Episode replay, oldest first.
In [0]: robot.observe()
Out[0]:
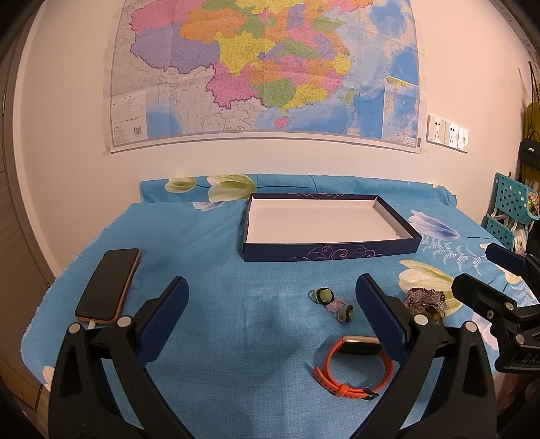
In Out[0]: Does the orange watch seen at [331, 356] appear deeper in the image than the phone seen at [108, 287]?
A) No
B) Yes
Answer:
A) No
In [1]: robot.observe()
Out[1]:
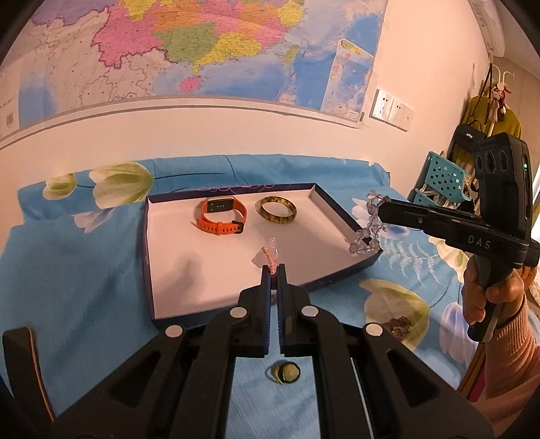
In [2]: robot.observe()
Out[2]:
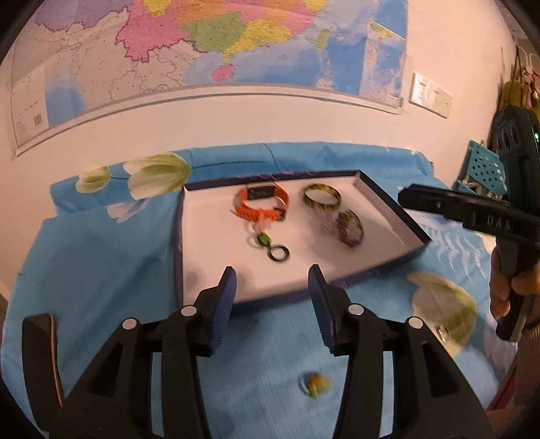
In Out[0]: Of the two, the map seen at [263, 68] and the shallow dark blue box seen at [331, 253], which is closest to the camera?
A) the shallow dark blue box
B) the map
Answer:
A) the shallow dark blue box
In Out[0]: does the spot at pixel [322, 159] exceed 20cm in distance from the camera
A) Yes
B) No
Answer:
A) Yes
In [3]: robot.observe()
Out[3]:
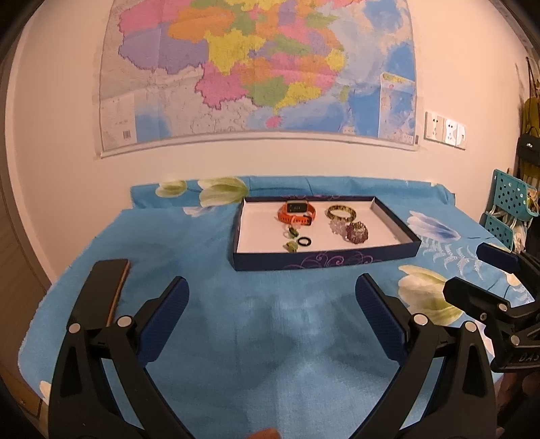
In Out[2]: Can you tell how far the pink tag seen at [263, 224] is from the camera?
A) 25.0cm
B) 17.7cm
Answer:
A) 25.0cm
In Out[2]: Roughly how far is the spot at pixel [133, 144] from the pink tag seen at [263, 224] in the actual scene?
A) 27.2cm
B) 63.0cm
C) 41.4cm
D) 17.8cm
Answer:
A) 27.2cm
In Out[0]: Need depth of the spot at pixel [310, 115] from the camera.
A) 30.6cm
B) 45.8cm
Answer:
B) 45.8cm
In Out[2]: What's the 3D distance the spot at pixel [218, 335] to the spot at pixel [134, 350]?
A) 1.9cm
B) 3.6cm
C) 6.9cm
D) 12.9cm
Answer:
B) 3.6cm
